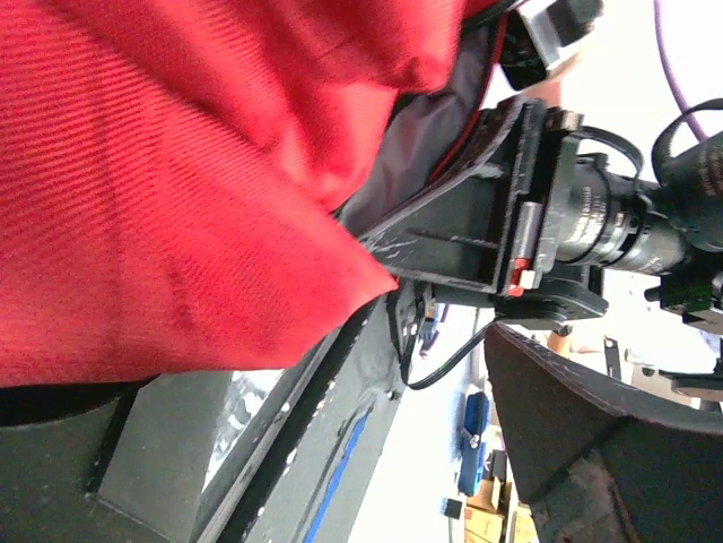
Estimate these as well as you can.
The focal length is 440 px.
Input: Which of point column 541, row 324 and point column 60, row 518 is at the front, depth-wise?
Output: point column 60, row 518
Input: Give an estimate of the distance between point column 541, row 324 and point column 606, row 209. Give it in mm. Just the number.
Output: 156
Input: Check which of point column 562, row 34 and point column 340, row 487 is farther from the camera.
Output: point column 340, row 487
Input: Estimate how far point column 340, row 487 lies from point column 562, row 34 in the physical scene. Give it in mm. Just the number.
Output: 292
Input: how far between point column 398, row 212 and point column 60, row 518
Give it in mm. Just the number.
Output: 190
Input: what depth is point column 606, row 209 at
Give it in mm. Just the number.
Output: 234
